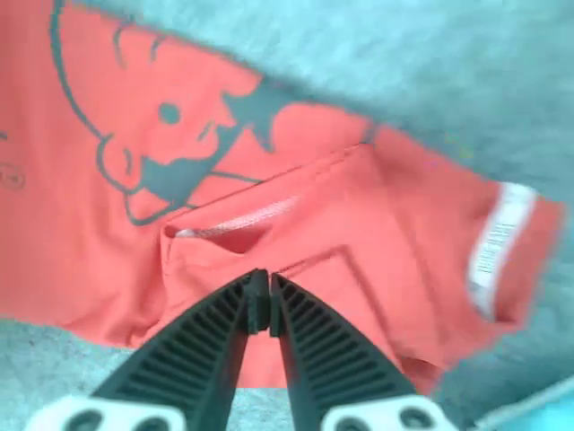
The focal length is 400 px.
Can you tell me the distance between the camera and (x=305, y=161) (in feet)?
0.599

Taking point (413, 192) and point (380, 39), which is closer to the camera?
point (380, 39)

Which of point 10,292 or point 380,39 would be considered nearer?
point 380,39

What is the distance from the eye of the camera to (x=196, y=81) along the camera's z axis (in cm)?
16.9

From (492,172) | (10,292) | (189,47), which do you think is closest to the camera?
(189,47)

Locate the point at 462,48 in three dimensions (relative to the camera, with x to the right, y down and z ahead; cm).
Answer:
(6.8, -6.8, 16.6)

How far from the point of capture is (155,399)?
79 mm

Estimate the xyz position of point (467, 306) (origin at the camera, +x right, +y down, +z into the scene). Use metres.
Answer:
(0.088, 0.046, 0.207)

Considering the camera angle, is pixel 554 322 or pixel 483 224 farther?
pixel 554 322

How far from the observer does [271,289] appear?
0.413ft

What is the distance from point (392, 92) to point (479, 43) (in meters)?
0.039

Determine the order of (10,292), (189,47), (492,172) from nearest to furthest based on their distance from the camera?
1. (189,47)
2. (492,172)
3. (10,292)

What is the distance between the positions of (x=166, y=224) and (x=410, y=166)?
0.116 meters

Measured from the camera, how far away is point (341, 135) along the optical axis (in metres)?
0.178

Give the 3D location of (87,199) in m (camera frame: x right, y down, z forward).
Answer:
(-0.096, -0.007, 0.188)

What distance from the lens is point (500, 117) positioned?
0.177m

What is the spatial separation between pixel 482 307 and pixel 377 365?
0.142m

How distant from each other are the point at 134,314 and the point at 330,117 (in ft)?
0.443

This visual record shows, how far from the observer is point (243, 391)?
0.750 feet

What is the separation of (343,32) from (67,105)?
12.0 centimetres

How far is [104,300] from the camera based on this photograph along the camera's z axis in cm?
20.6

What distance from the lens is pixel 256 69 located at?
0.169 metres

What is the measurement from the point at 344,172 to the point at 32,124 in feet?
0.454
